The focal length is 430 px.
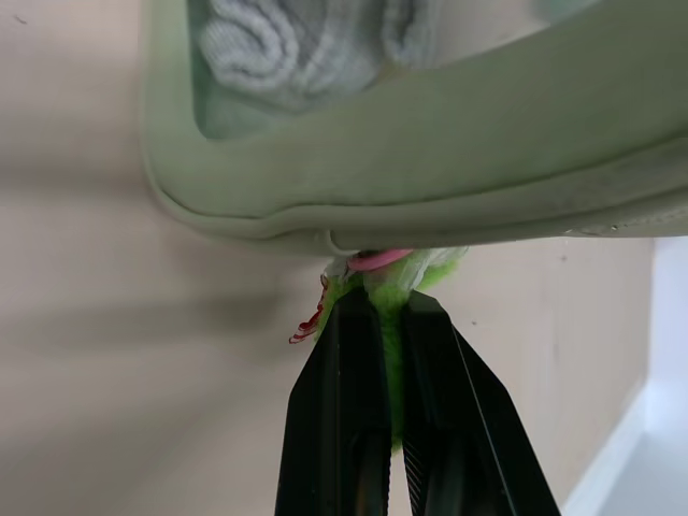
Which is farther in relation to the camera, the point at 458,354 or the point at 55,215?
the point at 55,215

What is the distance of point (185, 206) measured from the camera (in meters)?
0.11

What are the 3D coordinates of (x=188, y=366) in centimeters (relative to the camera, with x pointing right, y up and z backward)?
(-4.6, -3.2, -12.9)

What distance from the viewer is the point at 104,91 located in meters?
0.11

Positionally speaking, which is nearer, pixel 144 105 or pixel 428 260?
pixel 428 260

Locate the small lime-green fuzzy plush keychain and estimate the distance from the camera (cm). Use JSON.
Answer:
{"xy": [400, 282], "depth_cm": 8.3}

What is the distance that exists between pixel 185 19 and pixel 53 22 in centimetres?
3.3

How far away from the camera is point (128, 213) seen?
0.12m

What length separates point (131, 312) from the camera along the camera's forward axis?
120 mm

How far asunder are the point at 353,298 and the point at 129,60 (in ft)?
0.31

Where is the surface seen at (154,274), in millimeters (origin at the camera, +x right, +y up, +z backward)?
(-54, -4, -123)

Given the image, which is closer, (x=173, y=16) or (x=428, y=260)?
(x=428, y=260)

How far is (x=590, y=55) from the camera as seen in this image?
64mm

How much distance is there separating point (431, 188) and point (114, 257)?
9.2 cm

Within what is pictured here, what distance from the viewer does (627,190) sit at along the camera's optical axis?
6.0 cm

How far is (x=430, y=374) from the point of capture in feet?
0.22

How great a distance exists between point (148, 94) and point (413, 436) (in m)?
0.11

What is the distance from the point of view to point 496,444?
2.37 inches
